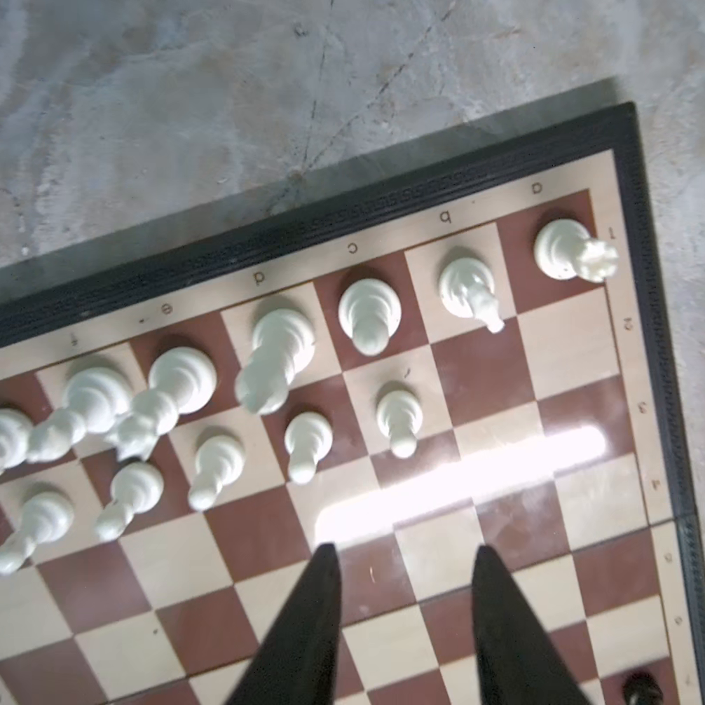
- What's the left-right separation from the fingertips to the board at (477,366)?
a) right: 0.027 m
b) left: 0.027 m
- a
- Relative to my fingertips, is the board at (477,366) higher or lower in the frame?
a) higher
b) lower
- a
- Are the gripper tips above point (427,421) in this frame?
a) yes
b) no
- b
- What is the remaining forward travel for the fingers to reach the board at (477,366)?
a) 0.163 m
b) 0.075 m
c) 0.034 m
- b
